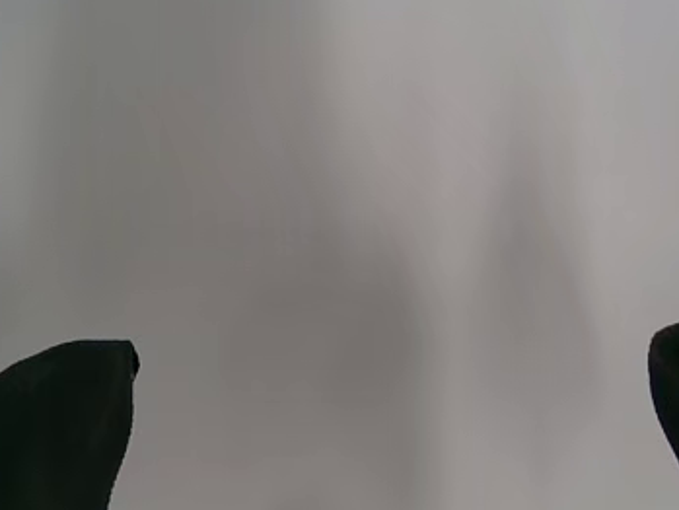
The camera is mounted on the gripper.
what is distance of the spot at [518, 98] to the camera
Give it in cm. Approx. 16.2 cm
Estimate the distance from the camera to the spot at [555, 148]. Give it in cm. Approx. 15.8 cm
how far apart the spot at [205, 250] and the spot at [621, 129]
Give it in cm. Approx. 8.9 cm
